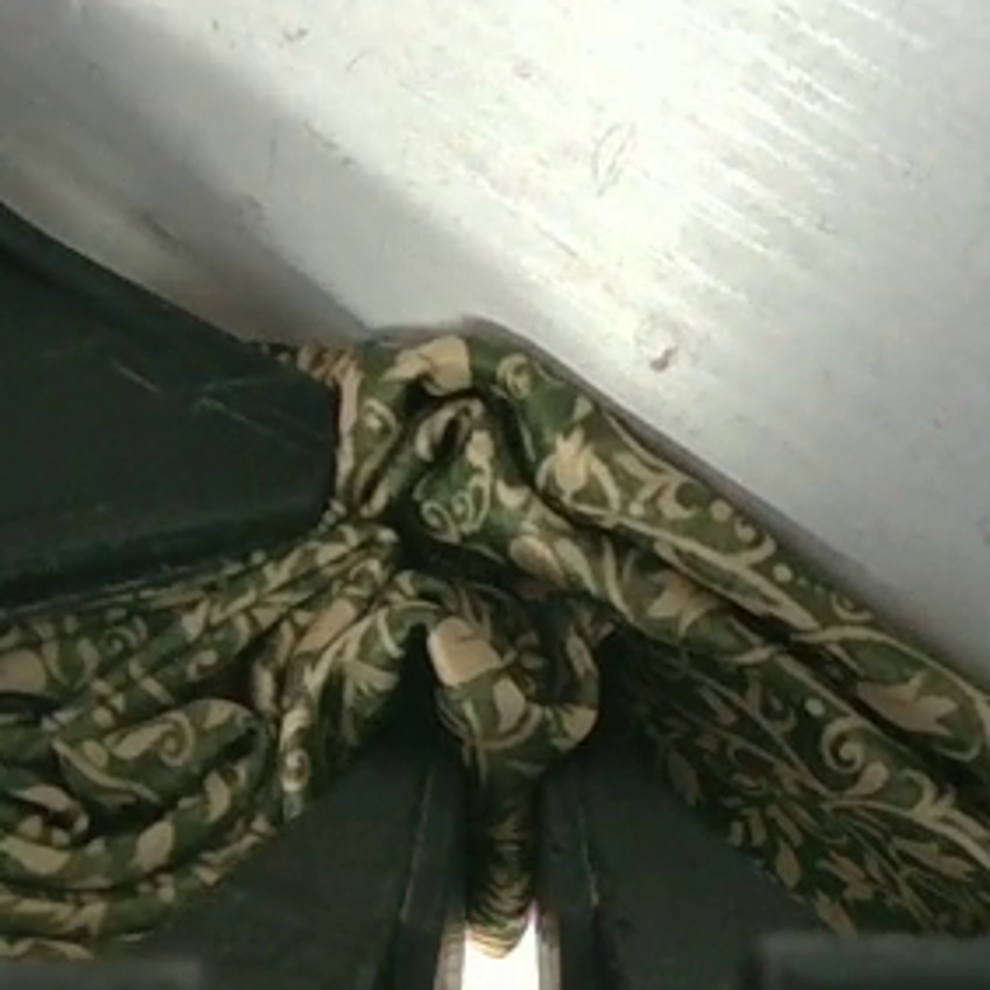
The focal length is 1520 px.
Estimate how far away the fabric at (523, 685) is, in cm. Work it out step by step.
Physical span ~ 4.5 cm
Endpoints: (523, 351), (524, 904)
Apparent span = sqrt((524 - 523)**2 + (904 - 351)**2) = 553 px
Depth = focal length * physical span / apparent span = 1520 * 4.5 / 553 = 12.4 cm
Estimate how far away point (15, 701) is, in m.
0.125
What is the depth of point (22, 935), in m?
0.119
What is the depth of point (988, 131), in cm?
7.8
